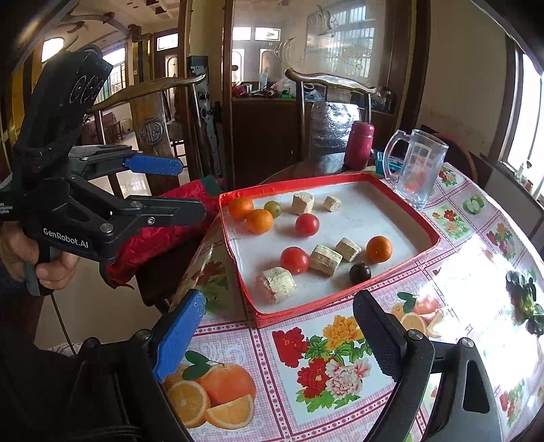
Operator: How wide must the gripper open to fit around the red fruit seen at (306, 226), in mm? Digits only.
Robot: 32
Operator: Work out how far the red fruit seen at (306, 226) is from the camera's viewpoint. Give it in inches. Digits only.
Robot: 10.6
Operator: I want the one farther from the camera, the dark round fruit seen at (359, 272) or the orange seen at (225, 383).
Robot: dark round fruit
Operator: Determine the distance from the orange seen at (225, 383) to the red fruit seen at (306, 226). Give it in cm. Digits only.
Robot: 20.5
